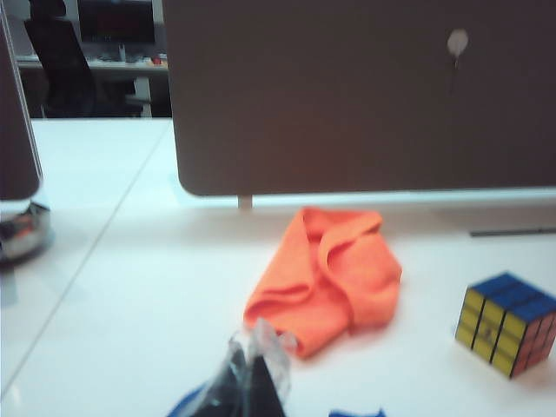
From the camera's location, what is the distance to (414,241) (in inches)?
21.88

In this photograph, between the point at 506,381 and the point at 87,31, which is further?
the point at 87,31

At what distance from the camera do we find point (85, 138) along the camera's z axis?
103.5cm

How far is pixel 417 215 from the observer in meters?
0.635

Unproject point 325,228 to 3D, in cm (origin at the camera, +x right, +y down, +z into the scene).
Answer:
(5.5, 2.7, 53.7)

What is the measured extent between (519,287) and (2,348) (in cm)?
46.4

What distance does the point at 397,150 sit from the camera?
63.7 cm

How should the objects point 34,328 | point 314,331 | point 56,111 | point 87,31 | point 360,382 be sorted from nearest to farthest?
point 360,382 → point 314,331 → point 34,328 → point 56,111 → point 87,31

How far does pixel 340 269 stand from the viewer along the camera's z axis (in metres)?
0.435

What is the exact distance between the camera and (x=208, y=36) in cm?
52.8

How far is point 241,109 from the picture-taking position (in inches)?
22.62

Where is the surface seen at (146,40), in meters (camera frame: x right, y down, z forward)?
(-1.246, -1.518, 3.557)

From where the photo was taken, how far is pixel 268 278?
0.437 meters

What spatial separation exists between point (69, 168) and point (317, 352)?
68.5cm

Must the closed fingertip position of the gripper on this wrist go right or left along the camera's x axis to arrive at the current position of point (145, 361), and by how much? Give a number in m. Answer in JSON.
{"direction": "left", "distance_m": 0.111}

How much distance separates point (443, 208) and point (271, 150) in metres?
0.307

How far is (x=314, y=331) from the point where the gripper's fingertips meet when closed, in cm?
26.9

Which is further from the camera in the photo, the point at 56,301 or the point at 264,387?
the point at 56,301

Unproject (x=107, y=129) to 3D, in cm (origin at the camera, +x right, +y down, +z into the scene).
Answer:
(-50.9, -22.8, 113.3)

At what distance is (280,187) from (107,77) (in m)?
3.297

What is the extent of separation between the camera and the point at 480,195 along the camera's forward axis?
723 mm

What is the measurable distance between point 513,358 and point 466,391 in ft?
0.158

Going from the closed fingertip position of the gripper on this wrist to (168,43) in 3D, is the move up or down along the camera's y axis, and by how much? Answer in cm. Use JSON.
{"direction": "up", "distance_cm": 25.8}

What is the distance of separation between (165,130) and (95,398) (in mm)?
932

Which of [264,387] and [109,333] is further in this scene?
[109,333]

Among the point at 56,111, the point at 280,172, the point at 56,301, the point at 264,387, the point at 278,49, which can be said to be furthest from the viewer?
the point at 56,111

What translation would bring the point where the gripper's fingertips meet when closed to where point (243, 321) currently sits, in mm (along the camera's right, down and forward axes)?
(-32, 73, 298)
